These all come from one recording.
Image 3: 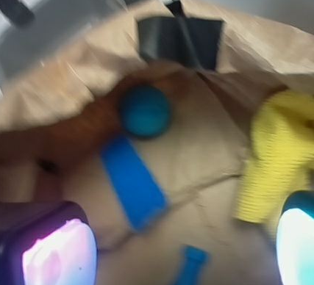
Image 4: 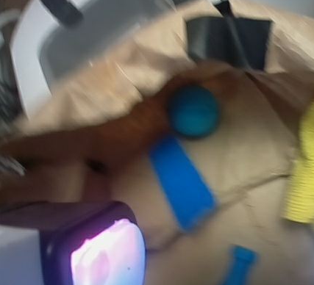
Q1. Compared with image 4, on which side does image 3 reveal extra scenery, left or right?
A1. right

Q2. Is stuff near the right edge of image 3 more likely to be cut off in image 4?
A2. yes

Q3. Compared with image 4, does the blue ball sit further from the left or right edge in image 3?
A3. right

